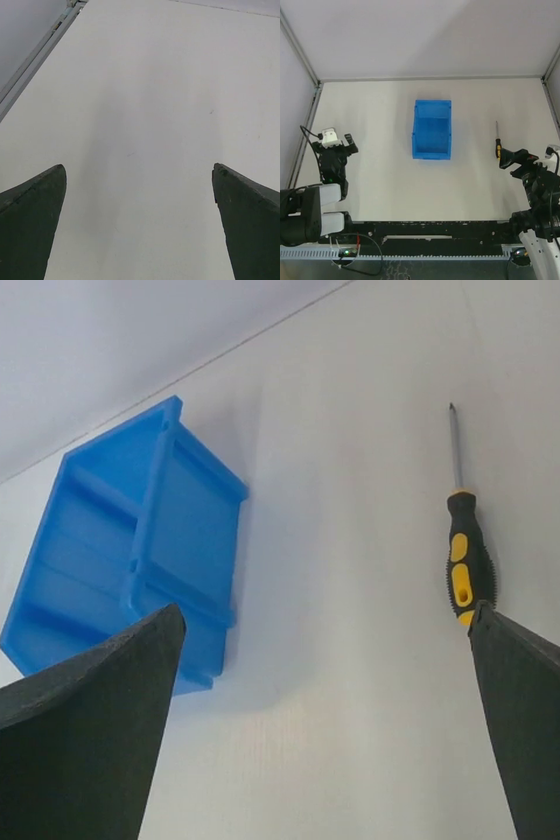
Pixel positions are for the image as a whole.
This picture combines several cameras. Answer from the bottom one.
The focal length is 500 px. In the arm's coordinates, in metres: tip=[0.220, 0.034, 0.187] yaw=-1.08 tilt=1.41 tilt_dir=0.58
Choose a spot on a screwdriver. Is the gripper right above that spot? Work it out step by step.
Screwdriver: pixel (464, 530)
Spot straight below the gripper: (483, 719)
Offset right in the image ≈ 0.009 m (measured in the arm's xy plane; from this camera angle, the point appears left of the landing spot)
Offset up in the image ≈ 0.114 m
Image right, in the arm's axes = (cos(yaw), sin(yaw)) = (cos(-1.08), sin(-1.08)) = (0.471, -0.882)
Image up, in the arm's axes = (-sin(yaw), cos(yaw)) = (0.882, 0.471)
Move = offset right * image right + offset up * image up = 0.009 * (0.471, -0.882) + 0.114 * (0.882, 0.471) = (0.105, 0.046) m
Target = tip + move = (0.220, 0.034) + (0.105, 0.046) = (0.325, 0.080) m
Distance to move = sqrt(0.105^2 + 0.046^2) = 0.115 m
Lined up (within 0.02 m)? 0.115 >= 0.02, so no
